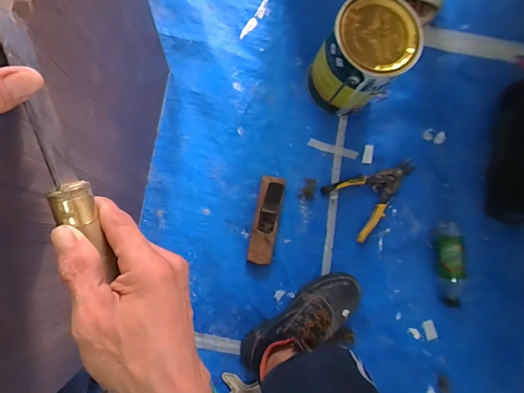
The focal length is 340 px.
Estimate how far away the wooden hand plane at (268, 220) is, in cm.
71.4
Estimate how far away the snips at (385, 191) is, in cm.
77.1
